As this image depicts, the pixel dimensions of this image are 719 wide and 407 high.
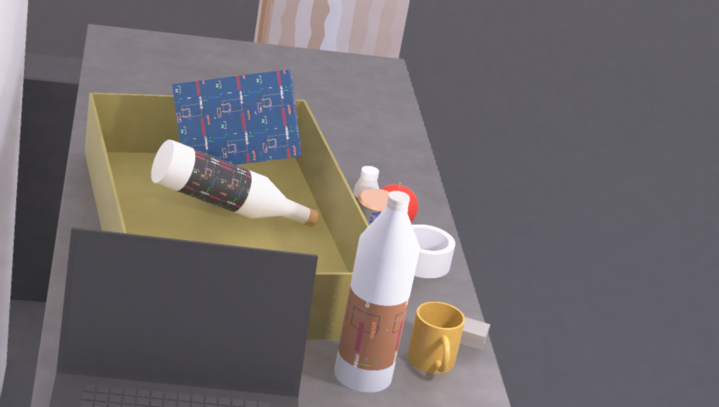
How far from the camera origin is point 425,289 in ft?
8.125

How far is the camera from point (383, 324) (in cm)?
213.8

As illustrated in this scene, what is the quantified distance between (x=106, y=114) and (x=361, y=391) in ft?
2.601

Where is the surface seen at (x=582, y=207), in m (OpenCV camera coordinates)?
(0.735, 0.013, 4.885)

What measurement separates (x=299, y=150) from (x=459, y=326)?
0.503 metres

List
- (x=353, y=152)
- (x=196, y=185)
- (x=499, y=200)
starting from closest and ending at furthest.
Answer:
(x=196, y=185) → (x=353, y=152) → (x=499, y=200)

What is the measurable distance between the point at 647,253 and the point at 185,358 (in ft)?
9.271

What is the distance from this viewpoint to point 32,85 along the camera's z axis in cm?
358.9

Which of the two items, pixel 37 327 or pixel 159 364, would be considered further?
pixel 37 327

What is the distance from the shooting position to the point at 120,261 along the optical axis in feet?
6.785

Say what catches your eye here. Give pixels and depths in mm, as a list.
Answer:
- box (240, 117): 2561 mm
- mug (436, 337): 2236 mm

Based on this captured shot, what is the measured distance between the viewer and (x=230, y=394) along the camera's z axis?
83.32 inches

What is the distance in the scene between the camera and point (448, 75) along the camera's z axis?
5664 mm

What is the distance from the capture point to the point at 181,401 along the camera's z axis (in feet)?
6.838

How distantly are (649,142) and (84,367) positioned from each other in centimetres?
366.4

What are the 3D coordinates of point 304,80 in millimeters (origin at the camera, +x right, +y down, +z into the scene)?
(-116, -259, 3130)

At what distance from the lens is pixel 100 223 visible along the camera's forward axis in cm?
248.9

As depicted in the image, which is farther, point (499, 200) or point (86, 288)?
point (499, 200)
